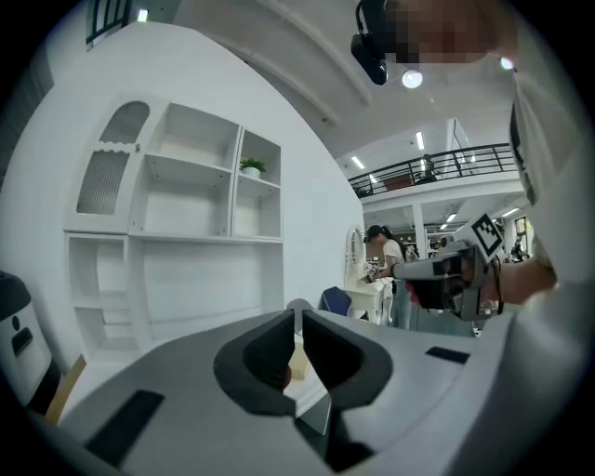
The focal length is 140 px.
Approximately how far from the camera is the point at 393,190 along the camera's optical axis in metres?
3.369

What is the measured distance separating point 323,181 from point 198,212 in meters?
1.327

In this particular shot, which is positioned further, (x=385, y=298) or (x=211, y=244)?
(x=385, y=298)

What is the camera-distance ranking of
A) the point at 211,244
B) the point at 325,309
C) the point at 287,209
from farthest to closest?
the point at 325,309
the point at 287,209
the point at 211,244

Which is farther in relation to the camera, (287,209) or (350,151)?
(350,151)

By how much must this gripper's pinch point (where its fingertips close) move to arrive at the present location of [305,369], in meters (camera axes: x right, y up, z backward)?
(0.025, -0.388, -0.269)

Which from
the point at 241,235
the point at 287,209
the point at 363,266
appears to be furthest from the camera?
the point at 363,266

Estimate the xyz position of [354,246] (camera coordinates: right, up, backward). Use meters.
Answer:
(0.879, -0.092, -1.999)

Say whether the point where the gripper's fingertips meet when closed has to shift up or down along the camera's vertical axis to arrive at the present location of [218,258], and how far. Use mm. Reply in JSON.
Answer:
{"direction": "down", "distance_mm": 53}

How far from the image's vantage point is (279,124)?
3.674 ft

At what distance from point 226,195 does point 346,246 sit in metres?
1.600

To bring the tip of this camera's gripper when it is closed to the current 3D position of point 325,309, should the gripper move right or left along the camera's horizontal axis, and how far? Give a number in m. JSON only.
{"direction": "right", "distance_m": 0.290}

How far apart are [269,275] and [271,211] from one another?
1.317 feet

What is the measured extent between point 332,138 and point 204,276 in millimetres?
6009

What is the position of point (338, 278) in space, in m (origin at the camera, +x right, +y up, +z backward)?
(0.526, -0.462, -1.638)

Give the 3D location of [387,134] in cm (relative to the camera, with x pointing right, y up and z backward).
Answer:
(296.2, 345.6, -341.1)

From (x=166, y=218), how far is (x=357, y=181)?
209.40 inches

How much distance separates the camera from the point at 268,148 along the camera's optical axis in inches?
31.15

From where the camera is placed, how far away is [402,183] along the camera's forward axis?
11.074 feet

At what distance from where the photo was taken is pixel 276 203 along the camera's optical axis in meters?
0.806

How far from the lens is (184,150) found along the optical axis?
0.604 meters

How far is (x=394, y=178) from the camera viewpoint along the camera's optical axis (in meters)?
3.528

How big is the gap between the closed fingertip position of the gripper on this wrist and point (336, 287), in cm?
158.3

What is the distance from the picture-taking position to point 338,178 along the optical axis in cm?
185.3

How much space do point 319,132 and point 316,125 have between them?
32.3 cm

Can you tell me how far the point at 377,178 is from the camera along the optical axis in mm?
4012

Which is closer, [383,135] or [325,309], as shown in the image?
[325,309]
